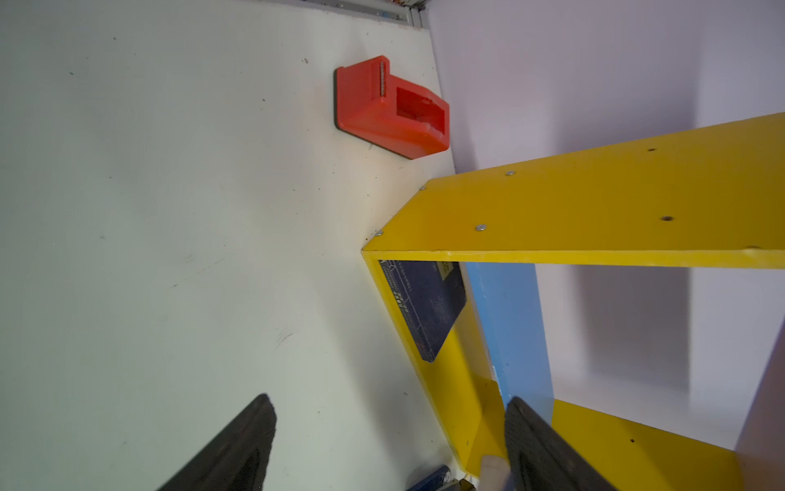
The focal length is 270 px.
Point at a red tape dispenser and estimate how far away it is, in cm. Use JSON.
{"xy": [390, 108], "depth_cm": 29.6}
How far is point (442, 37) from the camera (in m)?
0.492
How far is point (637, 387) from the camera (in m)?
0.580
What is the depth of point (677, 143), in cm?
25.1
